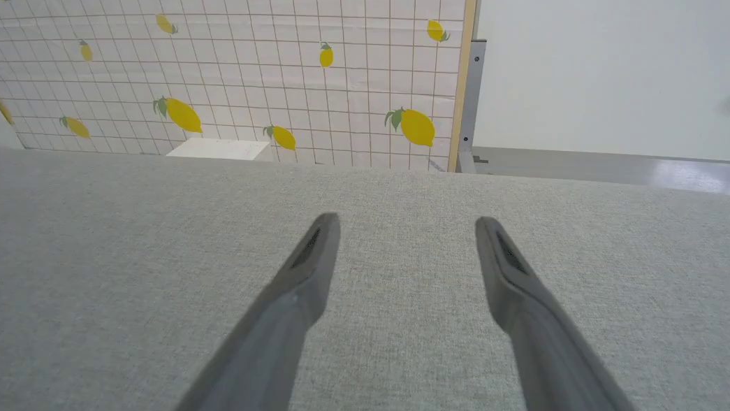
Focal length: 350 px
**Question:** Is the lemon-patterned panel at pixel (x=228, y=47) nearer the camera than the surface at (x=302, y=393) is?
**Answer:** no

